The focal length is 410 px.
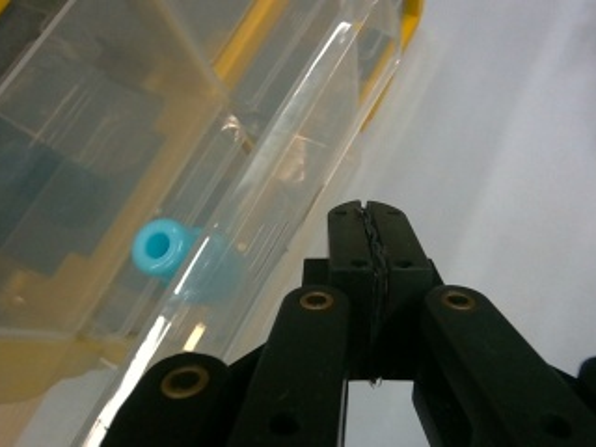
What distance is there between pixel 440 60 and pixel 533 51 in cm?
9.2

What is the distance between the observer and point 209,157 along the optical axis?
19.4 cm

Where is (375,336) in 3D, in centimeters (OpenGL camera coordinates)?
(1.6, -2.3, -8.3)

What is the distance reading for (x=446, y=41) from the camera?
414mm

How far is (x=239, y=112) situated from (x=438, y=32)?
0.319 meters

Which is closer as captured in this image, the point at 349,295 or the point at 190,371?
the point at 190,371

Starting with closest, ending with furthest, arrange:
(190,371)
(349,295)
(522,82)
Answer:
(190,371) < (349,295) < (522,82)

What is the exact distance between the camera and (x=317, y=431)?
4.9 centimetres

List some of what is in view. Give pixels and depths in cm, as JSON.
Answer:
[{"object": "light blue bead", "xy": [161, 248], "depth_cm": 12.7}]

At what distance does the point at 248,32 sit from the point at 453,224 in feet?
0.816

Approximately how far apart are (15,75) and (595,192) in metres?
0.406

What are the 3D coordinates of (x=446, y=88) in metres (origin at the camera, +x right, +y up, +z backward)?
(0.150, 0.136, -0.398)

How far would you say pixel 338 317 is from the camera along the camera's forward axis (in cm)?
7.1

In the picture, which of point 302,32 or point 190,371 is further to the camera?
point 302,32

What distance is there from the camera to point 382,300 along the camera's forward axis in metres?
0.082

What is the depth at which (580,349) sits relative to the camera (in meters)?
0.304

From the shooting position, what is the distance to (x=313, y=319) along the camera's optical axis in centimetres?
7.0

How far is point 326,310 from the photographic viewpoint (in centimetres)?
7.3
